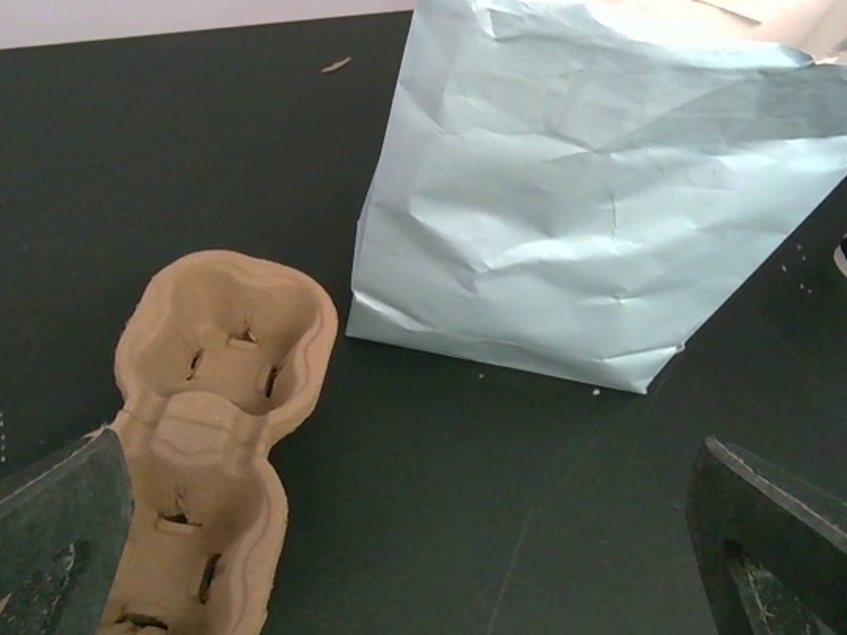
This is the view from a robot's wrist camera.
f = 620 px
Question: does the gripper's pointing line pass within 0.034 meters of the blue bag at pixel (593, 196)
(yes/no)
Answer: no

Question: remaining end effector advance to the blue bag at pixel (593, 196)?
Answer: 0.181 meters ahead.

